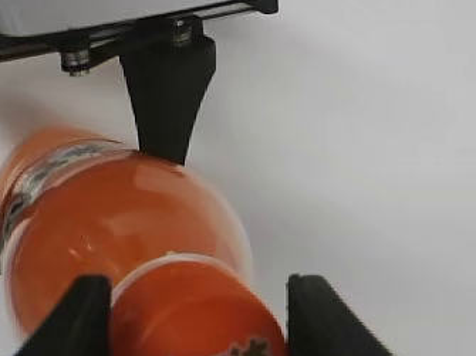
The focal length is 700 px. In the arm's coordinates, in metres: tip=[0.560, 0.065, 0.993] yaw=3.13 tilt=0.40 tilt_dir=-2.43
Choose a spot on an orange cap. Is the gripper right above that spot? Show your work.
Orange cap: at (199, 348)
Where the gripper would land: (201, 332)
Error right in the picture ≈ -0.004 m
Error up in the picture ≈ 0.002 m
Picture right, in the arm's axes = (cos(yaw), sin(yaw)) = (cos(3.13), sin(3.13)) = (-1.000, 0.012)
Picture up, in the arm's axes = (-sin(yaw), cos(yaw)) = (-0.012, -1.000)
Move = error right · picture right + error up · picture up = -0.004 · (-1.000, 0.012) + 0.002 · (-0.012, -1.000) = (0.004, -0.002) m
New position = tip + move = (0.560, 0.065) + (0.004, -0.002) = (0.564, 0.063) m
Length of the move = √(0.004² + (-0.002)²) = 0.004 m
Lined up (within 0.02 m)? 0.004 < 0.02, so yes
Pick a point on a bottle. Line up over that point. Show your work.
Bottle: at (88, 206)
Where the gripper would land: (201, 332)
Error right in the picture ≈ -0.012 m
Error up in the picture ≈ 0.016 m
Picture right, in the arm's axes = (cos(yaw), sin(yaw)) = (cos(3.13), sin(3.13)) = (-1.000, 0.012)
Picture up, in the arm's axes = (-sin(yaw), cos(yaw)) = (-0.012, -1.000)
Move = error right · picture right + error up · picture up = -0.012 · (-1.000, 0.012) + 0.016 · (-0.012, -1.000) = (0.012, -0.016) m
New position = tip + move = (0.560, 0.065) + (0.012, -0.016) = (0.572, 0.049) m
Length of the move = √(0.012² + (-0.016)²) = 0.02000 m
Already lined up (within 0.02 m)? 0.02000 ≥ 0.02, so no
